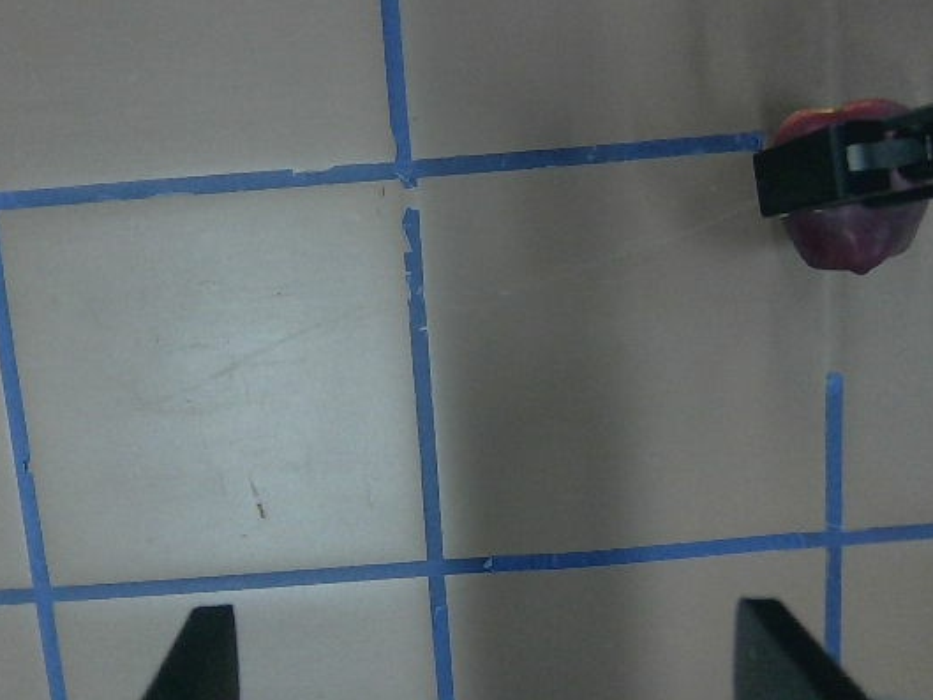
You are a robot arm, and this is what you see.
[request] Is it a move to the right to line the TCP up with the maroon apple at (x=854, y=238)? (Y/N)
[reply] Y
[request] After going 0.61 metres forward, am I still short of the maroon apple at (x=854, y=238)? (Y/N)
[reply] N
[request] From the wrist camera's point of view, how high or low is the maroon apple at (x=854, y=238) relative to the gripper's aim?
[reply] up by 0.072 metres
